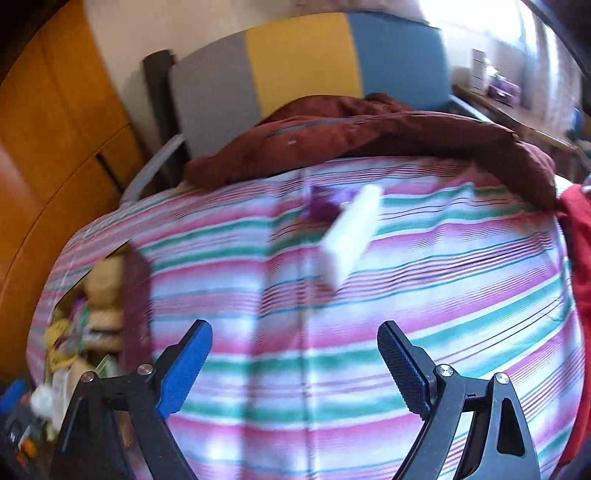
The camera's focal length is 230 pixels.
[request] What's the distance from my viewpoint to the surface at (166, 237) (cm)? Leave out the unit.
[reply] 32.3
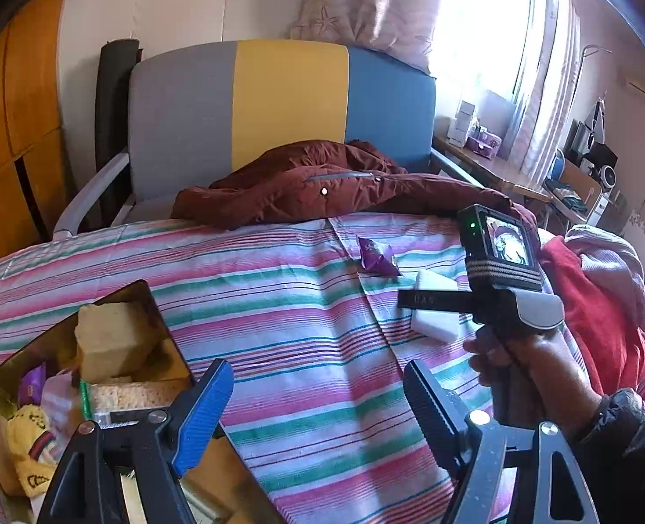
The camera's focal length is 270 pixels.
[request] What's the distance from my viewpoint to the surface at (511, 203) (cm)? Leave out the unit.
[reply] 44.2
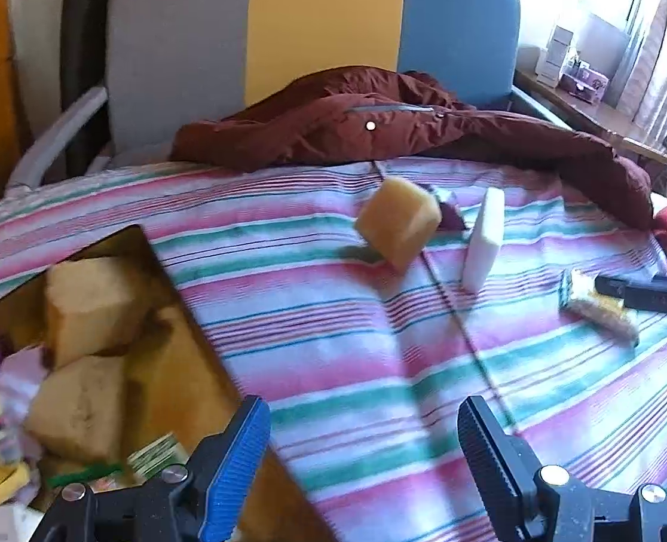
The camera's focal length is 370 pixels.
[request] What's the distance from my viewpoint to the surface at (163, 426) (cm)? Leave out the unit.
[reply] 20.4
